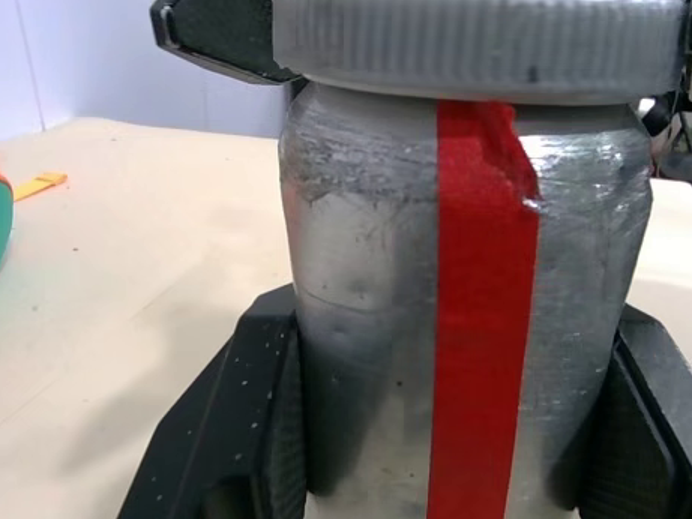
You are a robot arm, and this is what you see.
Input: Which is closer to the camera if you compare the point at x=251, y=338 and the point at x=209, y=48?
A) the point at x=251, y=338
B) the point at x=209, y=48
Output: A
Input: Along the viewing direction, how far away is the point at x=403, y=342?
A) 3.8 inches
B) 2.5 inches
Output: B
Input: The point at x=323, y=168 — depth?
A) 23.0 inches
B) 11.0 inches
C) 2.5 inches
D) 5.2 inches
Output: C
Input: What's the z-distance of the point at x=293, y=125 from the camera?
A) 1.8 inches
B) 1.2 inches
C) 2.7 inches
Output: C
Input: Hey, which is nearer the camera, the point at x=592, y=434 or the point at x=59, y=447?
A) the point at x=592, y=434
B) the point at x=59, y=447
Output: A
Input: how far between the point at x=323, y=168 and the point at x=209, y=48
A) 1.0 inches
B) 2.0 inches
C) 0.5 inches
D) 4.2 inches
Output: B
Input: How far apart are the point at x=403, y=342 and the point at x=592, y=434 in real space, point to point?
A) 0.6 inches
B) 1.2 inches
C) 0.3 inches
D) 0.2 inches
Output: B
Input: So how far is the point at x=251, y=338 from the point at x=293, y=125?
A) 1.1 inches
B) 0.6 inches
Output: A
